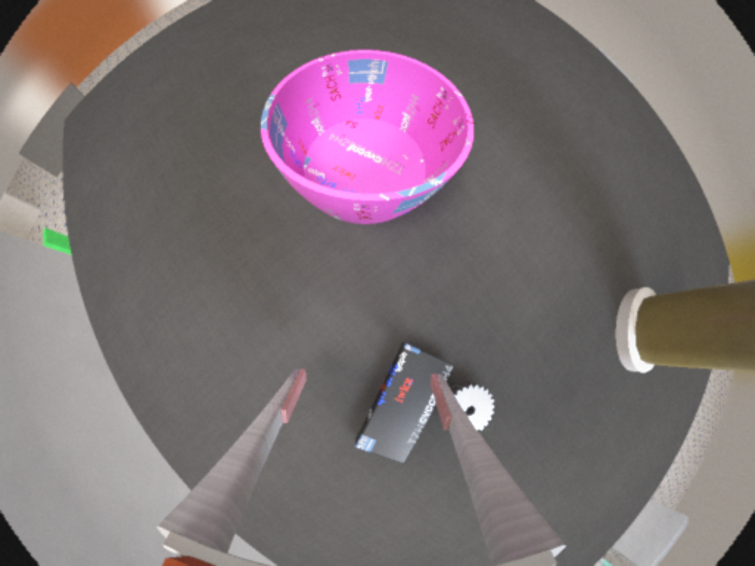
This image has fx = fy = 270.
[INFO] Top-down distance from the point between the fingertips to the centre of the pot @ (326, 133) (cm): 15.1 centimeters
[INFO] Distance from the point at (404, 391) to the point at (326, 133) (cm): 20.4 centimeters
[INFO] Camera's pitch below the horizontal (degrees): 81°
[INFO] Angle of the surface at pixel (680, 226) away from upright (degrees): 90°
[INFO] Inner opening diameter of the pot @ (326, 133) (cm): 11.9 centimeters
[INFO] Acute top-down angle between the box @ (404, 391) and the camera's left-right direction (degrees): 65°
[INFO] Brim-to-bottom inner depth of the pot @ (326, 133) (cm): 6.3 centimeters
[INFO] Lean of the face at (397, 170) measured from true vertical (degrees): 90°
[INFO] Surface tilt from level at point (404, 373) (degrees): 0°
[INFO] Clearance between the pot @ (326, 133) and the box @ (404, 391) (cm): 8.0 centimeters
